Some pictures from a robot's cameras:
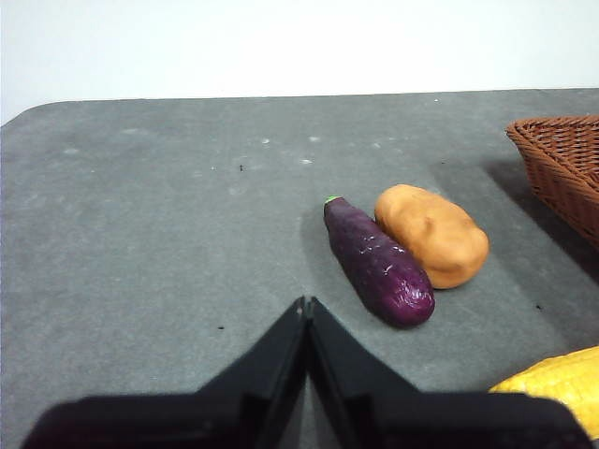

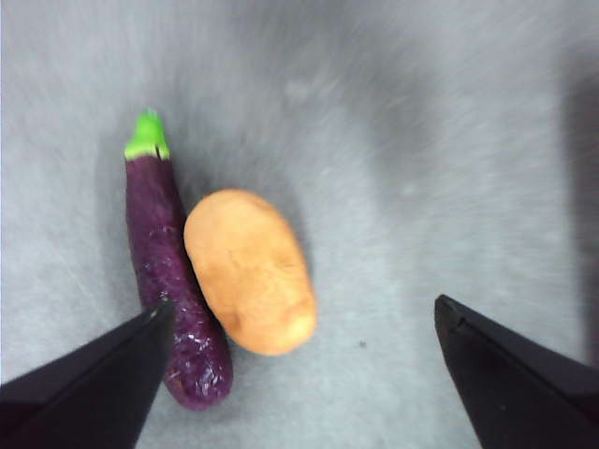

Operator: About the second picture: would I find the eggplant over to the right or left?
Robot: Left
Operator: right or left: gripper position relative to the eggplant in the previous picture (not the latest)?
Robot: Left
